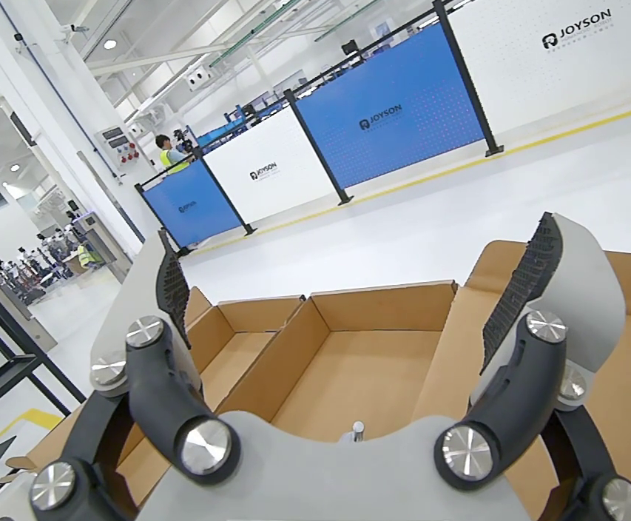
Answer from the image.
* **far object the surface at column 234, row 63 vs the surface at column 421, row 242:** The surface at column 234, row 63.
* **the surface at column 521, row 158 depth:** 2.04 m.
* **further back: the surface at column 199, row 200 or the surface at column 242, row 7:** The surface at column 242, row 7.
